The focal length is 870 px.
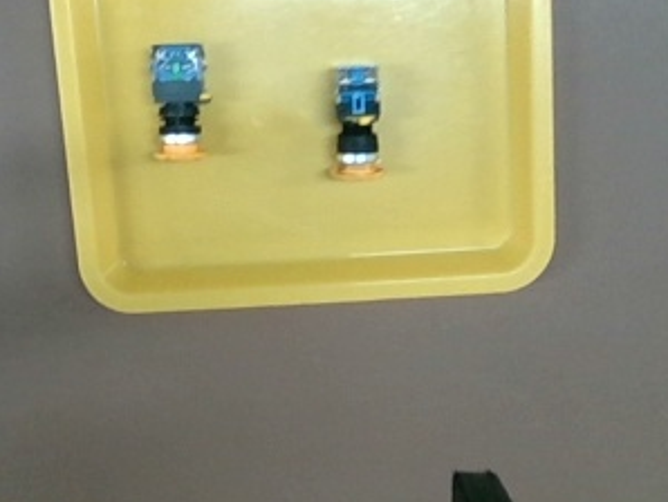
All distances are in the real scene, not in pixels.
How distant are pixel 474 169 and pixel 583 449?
22.8 centimetres

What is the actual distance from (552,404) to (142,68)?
0.388 meters

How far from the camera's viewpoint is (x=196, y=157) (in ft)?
1.924

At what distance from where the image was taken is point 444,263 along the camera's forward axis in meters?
0.632

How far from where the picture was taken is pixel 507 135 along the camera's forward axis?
61.7 cm

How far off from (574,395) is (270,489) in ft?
0.784

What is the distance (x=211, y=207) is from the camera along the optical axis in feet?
2.053

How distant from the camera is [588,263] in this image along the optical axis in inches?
25.25

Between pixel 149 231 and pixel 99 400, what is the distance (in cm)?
13.7

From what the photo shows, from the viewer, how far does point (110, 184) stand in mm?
617

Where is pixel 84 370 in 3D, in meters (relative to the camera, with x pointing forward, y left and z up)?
(0.653, 0.190, -0.091)

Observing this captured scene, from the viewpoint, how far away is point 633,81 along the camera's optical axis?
1.997 ft

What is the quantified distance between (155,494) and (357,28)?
1.264ft

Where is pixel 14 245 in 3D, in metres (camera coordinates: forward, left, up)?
(0.627, 0.237, 0.004)

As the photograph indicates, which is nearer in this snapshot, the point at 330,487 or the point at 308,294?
the point at 308,294

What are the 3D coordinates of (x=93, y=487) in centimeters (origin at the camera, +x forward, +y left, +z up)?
(67.7, 18.8, -18.3)

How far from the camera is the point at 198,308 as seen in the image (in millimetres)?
619

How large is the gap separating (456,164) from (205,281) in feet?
0.648

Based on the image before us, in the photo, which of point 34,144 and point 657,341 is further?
point 657,341

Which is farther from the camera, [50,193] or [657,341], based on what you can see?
[657,341]

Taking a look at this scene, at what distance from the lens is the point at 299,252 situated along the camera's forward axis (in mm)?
637
